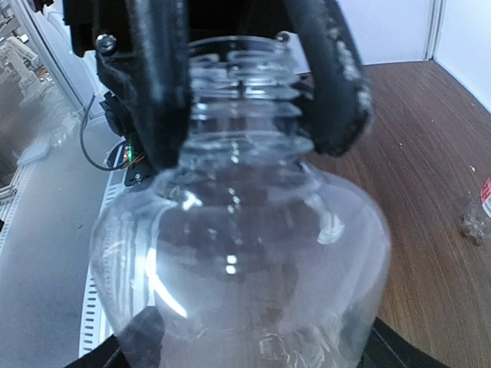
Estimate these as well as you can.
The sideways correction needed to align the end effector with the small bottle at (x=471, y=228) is 12.3 inches right.
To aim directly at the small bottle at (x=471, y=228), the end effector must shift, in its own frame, down.
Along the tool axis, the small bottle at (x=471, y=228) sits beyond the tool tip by 6.4 inches.
